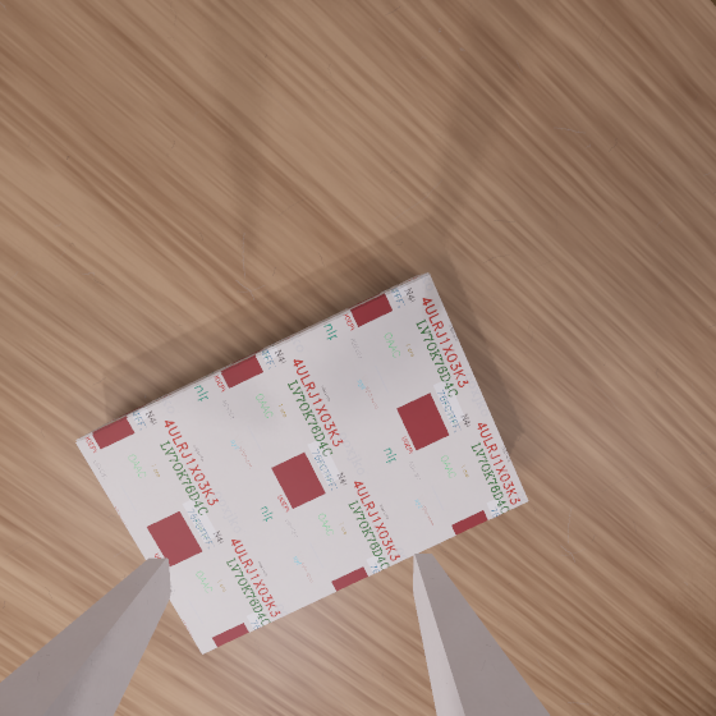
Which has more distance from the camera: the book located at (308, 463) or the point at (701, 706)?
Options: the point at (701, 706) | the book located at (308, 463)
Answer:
the point at (701, 706)
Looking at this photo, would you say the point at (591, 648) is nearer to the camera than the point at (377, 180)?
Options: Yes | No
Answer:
No
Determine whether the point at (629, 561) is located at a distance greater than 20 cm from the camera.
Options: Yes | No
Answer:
Yes
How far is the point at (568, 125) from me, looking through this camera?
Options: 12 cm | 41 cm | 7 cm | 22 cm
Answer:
22 cm
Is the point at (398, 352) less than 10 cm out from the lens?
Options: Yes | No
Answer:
No
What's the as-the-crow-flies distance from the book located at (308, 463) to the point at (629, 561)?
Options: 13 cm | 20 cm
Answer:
20 cm
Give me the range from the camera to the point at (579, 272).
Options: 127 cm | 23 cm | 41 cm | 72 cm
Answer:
23 cm
